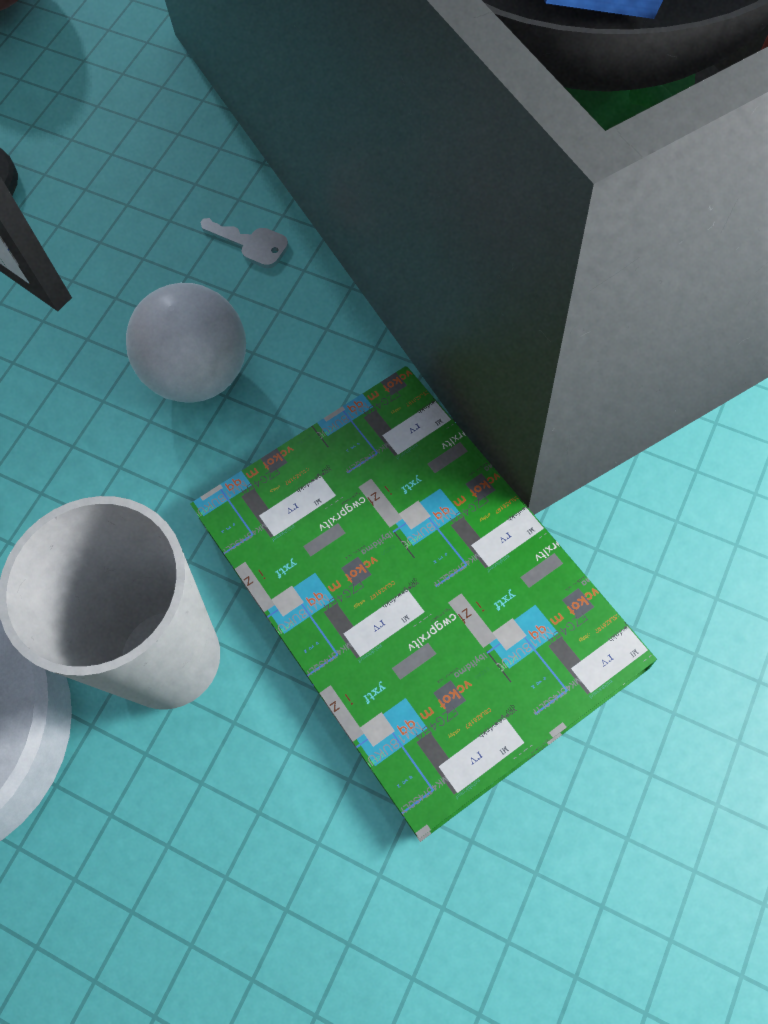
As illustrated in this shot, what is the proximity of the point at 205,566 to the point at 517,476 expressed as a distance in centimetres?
15.0

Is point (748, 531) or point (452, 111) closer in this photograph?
point (452, 111)

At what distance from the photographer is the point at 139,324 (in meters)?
0.439

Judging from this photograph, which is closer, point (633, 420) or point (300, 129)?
point (633, 420)

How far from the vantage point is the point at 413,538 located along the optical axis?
0.426m

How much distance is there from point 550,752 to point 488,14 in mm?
279

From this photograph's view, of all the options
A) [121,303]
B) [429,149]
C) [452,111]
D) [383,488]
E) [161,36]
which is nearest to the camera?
[452,111]

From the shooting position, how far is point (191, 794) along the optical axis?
405mm

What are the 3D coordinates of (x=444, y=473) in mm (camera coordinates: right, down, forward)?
(28, -18, 437)

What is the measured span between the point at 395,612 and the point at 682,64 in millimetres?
234

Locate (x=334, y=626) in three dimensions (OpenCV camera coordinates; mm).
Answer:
(-21, 49, 412)

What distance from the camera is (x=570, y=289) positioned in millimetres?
286

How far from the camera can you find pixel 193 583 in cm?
35.6

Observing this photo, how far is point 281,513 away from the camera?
434mm

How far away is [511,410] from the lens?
0.387 meters

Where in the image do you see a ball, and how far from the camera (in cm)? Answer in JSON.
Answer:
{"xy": [186, 342], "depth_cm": 43.4}

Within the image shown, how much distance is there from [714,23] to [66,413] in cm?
33.7

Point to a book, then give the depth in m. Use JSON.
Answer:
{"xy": [420, 598], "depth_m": 0.414}

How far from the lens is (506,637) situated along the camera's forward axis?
405 millimetres
